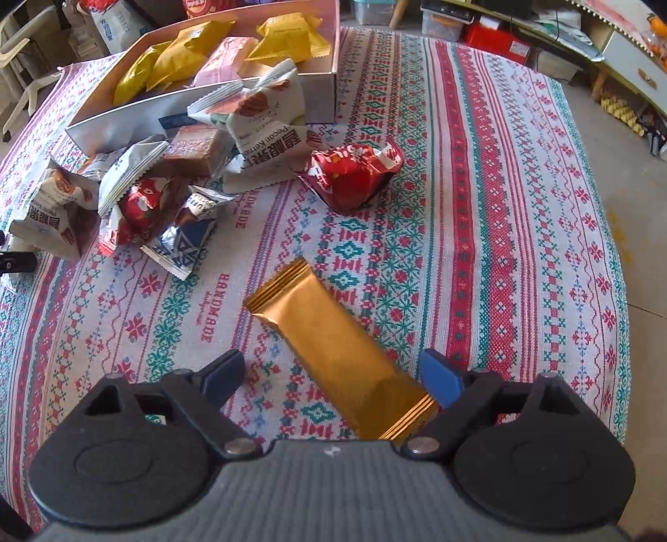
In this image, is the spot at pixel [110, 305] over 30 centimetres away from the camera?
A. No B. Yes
A. No
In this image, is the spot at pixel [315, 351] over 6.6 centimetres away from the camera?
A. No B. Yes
B. Yes
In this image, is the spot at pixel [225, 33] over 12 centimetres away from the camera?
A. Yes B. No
A. Yes
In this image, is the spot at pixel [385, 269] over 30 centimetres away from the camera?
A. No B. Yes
A. No
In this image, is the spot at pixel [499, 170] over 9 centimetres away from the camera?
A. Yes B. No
A. Yes
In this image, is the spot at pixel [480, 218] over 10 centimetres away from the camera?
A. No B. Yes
B. Yes
